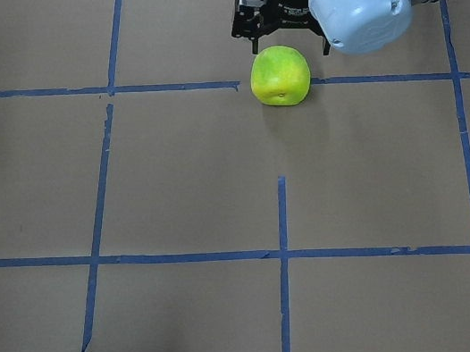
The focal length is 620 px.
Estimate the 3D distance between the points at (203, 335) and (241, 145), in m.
0.245
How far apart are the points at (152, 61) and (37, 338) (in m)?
0.392
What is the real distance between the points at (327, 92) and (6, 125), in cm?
45.4
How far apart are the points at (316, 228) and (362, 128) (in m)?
0.151
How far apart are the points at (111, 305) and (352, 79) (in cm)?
43.4
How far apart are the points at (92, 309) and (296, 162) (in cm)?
31.5
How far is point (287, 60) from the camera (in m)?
0.812
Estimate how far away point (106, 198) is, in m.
0.829
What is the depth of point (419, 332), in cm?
74.0
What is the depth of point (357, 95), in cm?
86.9
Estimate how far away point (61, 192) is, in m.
0.835
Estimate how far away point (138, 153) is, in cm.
85.2
